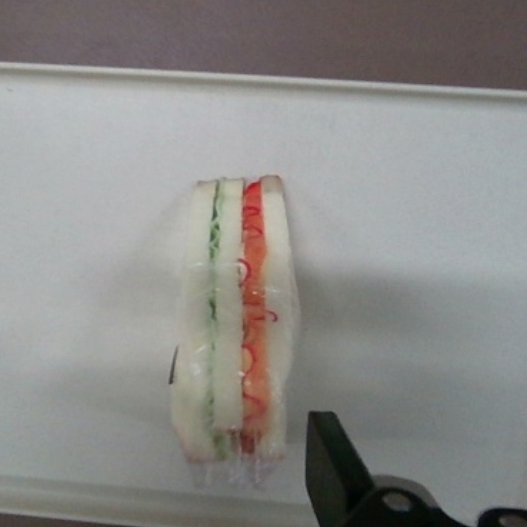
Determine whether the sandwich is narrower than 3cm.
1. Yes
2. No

2. No

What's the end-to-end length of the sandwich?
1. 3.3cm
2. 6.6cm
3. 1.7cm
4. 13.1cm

4. 13.1cm

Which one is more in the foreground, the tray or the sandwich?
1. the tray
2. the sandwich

2. the sandwich

